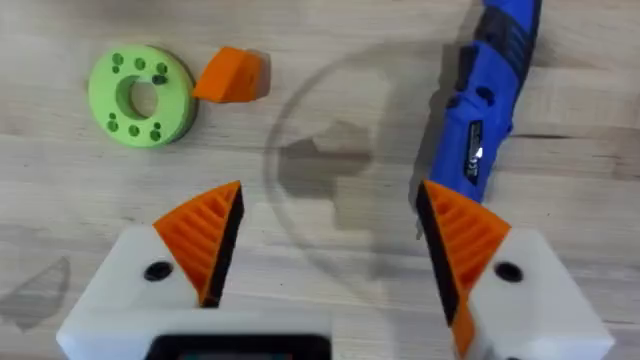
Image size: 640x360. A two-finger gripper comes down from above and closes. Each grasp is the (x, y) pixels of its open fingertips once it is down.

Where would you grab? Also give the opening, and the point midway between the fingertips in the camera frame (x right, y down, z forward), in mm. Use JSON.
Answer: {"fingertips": [[183, 52], [269, 103]], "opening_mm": 72, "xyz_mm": [-72, -71, 268]}

